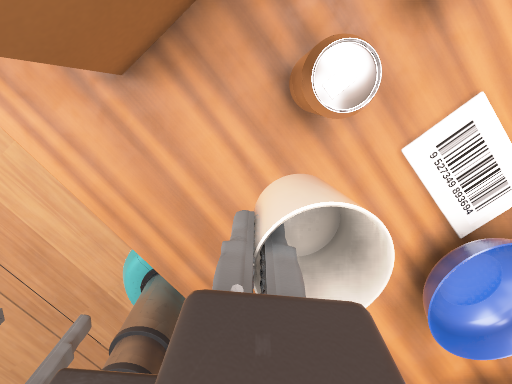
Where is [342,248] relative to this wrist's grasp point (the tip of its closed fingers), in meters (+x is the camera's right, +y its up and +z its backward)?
(0.051, -0.015, -0.004)

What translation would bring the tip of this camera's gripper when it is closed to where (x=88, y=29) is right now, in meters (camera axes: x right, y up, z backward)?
(-0.126, 0.141, -0.048)

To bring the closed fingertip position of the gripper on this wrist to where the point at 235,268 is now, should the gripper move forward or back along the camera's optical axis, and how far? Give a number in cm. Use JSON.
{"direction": "back", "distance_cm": 5.9}

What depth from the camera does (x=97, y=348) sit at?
156.2cm

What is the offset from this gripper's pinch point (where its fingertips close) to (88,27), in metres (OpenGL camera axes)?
(-0.125, 0.141, -0.046)

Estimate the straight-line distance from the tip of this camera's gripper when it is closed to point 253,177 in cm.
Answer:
20.9

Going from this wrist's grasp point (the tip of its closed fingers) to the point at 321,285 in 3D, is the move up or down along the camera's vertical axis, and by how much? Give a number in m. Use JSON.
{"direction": "down", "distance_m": 0.034}

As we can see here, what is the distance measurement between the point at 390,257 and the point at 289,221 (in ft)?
0.207

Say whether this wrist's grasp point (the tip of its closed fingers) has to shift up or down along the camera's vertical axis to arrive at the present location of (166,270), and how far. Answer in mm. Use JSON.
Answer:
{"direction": "down", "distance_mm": 95}

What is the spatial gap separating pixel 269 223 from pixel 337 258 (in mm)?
67

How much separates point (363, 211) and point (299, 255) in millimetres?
76

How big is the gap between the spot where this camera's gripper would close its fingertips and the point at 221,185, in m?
0.215

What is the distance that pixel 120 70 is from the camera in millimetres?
318

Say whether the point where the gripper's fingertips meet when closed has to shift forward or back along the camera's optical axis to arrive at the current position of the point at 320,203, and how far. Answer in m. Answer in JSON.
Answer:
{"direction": "back", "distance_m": 0.049}

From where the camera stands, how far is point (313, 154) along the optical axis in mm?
363

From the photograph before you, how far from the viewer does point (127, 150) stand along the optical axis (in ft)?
1.187

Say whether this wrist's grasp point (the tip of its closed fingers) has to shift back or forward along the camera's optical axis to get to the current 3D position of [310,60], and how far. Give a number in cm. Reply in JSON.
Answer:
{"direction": "forward", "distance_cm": 6.0}

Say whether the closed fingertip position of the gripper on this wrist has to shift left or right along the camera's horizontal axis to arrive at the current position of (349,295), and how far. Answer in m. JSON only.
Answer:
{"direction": "right", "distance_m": 0.047}

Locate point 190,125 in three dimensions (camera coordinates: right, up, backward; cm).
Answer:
(-8.0, 8.1, -35.2)

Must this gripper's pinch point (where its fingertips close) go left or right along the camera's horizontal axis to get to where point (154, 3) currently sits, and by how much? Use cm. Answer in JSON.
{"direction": "left", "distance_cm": 9.0}
